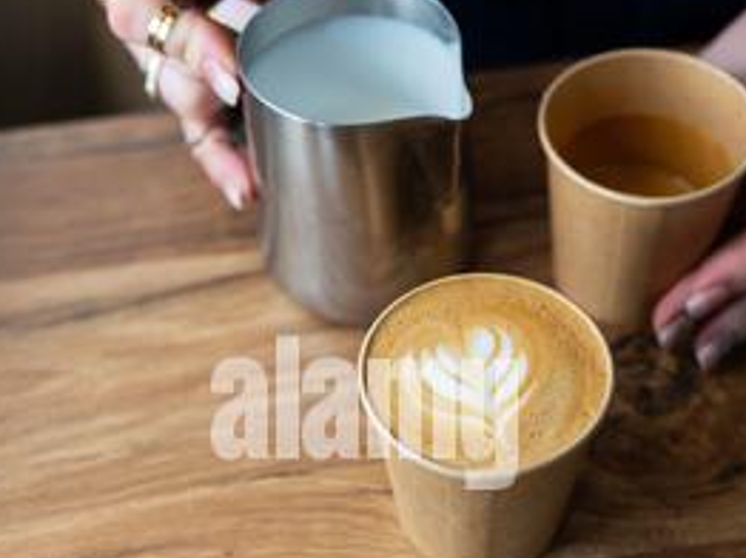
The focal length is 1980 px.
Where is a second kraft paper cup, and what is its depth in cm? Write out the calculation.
Position in the image: (624, 223)
Edges: (605, 331), (673, 52)
Size in pixels = √((673 − 605)² + (331 − 52)²) = 287 px
True size ≈ 10.1 cm
Distance from the camera = focal length × true size ÷ size in pixels = 1980 × 10.1 ÷ 287 = 69.7 cm
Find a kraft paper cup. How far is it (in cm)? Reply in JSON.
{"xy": [479, 496], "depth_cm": 61.8}
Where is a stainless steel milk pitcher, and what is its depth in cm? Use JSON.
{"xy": [357, 169], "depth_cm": 65.4}
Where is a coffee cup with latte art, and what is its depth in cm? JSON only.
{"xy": [482, 414], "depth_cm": 62.7}
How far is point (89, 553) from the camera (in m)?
0.679
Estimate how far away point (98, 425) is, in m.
0.708
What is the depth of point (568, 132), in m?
0.712
